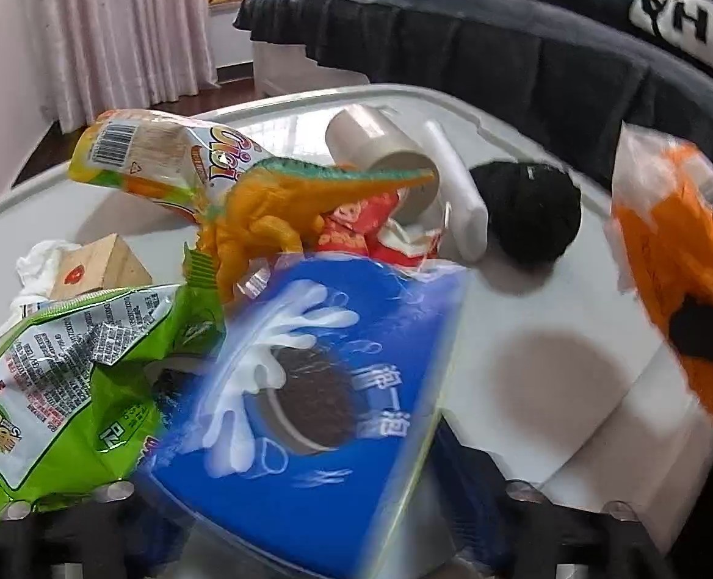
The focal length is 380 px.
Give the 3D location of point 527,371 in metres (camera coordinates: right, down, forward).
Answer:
(0.073, 0.033, 0.144)

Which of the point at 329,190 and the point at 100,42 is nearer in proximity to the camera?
the point at 329,190

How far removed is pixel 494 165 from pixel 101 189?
0.276 m

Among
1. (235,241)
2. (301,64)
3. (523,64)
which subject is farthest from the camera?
(301,64)

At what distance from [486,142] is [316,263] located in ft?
0.964

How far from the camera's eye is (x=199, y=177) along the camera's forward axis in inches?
7.26

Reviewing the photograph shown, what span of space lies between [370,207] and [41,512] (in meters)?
0.156

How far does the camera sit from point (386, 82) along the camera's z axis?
19.34 inches

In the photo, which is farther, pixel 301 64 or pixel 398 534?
pixel 301 64

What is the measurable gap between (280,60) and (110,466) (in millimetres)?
1191

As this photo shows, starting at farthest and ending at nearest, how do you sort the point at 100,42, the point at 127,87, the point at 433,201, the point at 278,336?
the point at 127,87 → the point at 100,42 → the point at 433,201 → the point at 278,336

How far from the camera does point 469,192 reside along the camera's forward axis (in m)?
0.180

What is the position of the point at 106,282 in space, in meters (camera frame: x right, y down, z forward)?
(-0.101, -0.005, 0.128)

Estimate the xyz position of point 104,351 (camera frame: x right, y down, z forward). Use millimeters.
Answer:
(-72, 16, 89)

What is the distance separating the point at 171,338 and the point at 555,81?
0.373m

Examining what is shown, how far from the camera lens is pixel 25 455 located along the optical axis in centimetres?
6.3

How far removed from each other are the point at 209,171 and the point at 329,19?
58.4 cm

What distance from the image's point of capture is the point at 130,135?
17.0cm

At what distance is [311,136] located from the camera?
292 mm

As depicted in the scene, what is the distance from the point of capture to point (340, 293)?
83 mm

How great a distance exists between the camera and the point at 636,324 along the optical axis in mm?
169

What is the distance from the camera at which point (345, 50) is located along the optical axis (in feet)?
1.904

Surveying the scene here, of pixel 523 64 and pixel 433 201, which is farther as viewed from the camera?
pixel 523 64
